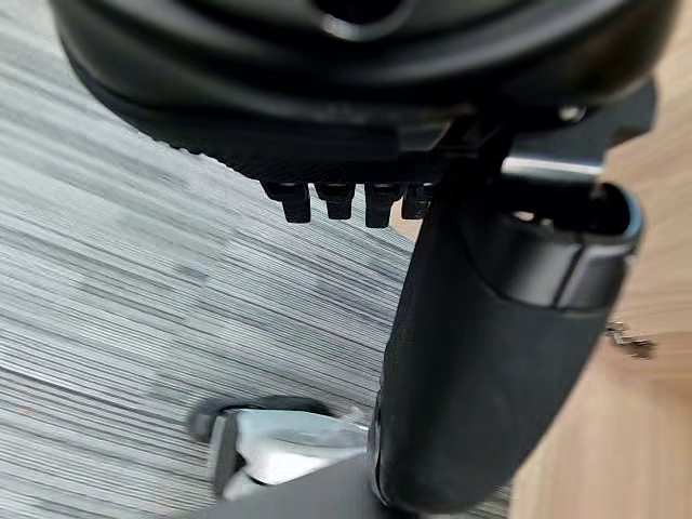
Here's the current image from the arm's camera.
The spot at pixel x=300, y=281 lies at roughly 531 mm from the camera.
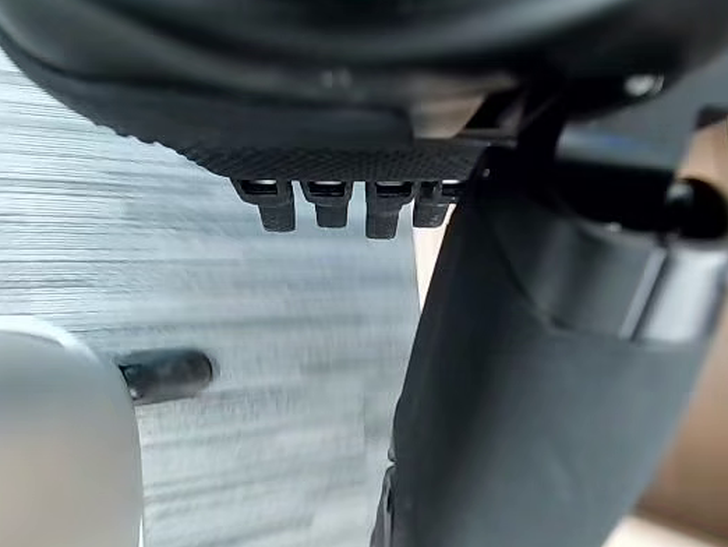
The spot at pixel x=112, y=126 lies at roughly 61 mm from the camera.
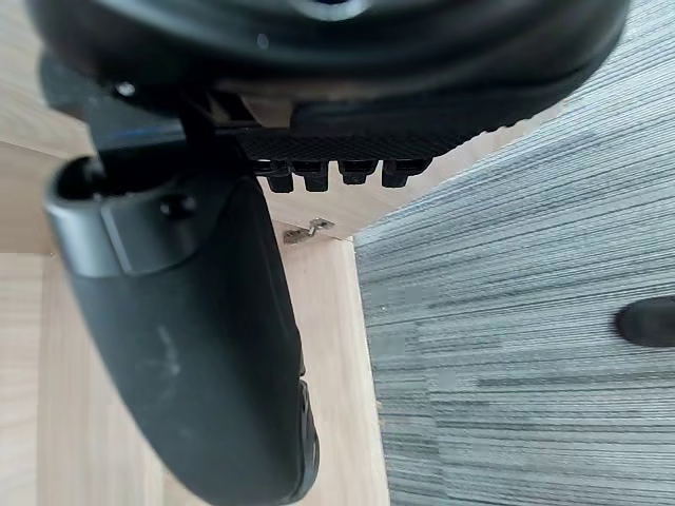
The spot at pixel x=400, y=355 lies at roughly 666 mm from the camera.
